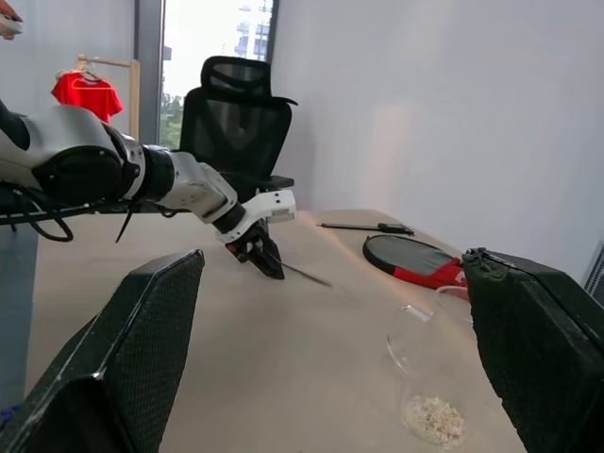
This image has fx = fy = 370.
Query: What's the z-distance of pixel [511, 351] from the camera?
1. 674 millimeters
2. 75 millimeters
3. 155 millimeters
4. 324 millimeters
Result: 2.
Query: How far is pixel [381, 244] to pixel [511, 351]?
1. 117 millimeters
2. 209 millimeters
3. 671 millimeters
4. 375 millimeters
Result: 3.
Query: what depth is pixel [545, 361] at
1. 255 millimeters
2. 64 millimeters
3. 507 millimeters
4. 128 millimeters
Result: 2.
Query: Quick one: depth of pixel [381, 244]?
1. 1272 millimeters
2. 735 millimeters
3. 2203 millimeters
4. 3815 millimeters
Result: 2.
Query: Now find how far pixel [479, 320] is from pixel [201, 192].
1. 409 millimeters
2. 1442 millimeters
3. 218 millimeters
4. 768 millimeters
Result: 1.
